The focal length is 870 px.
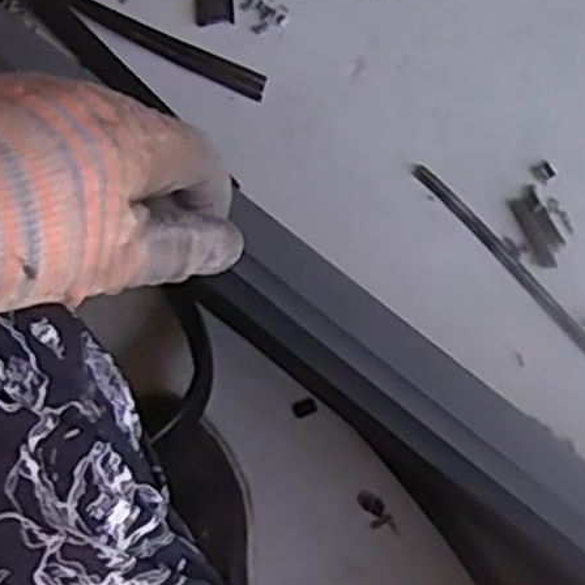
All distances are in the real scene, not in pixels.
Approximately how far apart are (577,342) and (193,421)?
31.1cm

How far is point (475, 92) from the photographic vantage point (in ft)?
2.405

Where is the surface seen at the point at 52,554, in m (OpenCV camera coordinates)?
(-0.077, 0.085, 0.297)

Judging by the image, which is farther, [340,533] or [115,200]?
[340,533]

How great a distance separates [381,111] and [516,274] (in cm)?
18.0

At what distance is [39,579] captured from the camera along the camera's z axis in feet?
0.959

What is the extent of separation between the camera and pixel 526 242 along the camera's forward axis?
0.710 meters

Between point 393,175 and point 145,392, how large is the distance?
267 millimetres

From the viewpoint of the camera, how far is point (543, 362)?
2.277 feet

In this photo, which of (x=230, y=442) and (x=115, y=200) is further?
(x=230, y=442)

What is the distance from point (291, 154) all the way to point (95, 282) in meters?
0.475

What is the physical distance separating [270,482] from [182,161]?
1.395 ft

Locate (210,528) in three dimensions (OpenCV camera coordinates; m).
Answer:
(-0.056, 0.166, 0.633)

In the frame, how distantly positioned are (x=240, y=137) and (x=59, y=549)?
0.483 meters

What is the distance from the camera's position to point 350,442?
693 millimetres

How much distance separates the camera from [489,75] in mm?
733

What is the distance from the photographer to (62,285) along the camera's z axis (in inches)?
10.51

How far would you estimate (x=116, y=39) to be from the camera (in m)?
0.764

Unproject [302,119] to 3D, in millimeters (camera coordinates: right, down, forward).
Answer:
(9, -148, 743)

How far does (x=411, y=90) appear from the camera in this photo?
2.422 feet
